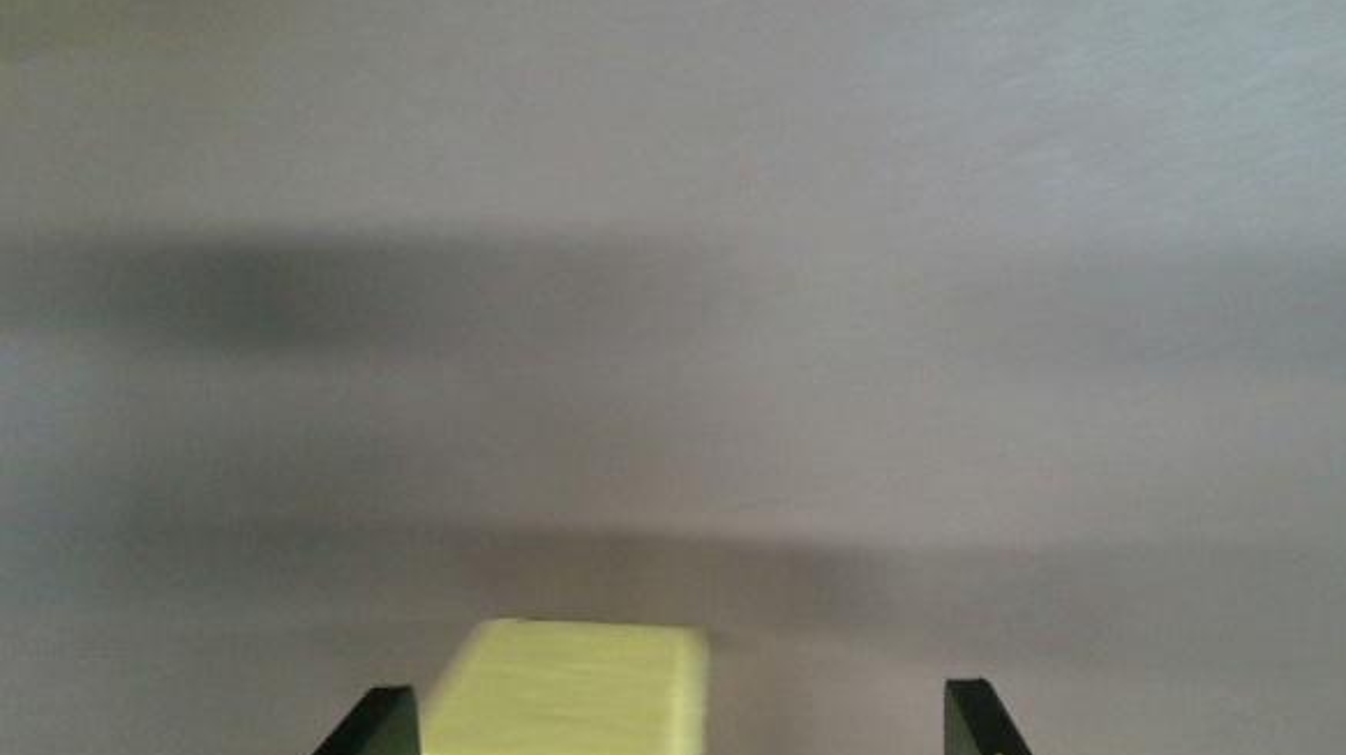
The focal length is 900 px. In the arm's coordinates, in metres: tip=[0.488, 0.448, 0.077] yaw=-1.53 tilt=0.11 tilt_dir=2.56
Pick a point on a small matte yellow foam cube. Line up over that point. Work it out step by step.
Small matte yellow foam cube: at (562, 728)
Spot straight below the gripper: (718, 534)
Offset right in the picture ≈ -0.030 m
Offset up in the picture ≈ -0.024 m
Picture right, in the arm's axes = (cos(yaw), sin(yaw)) = (cos(-1.53), sin(-1.53)) = (0.041, -0.999)
Picture up, in the arm's axes = (-sin(yaw), cos(yaw)) = (0.999, 0.041)
Move = offset right × picture right + offset up × picture up = -0.030 × (0.041, -0.999) + (-0.024) × (0.999, 0.041) = (-0.025, 0.029) m
Goal = tip + move = (0.488, 0.448) + (-0.025, 0.029) = (0.463, 0.477) m
Length of the move = √((-0.025)² + 0.029²) = 0.038 m
Lined up before moving (within 0.02 m)? 0.038 ≥ 0.02, so no
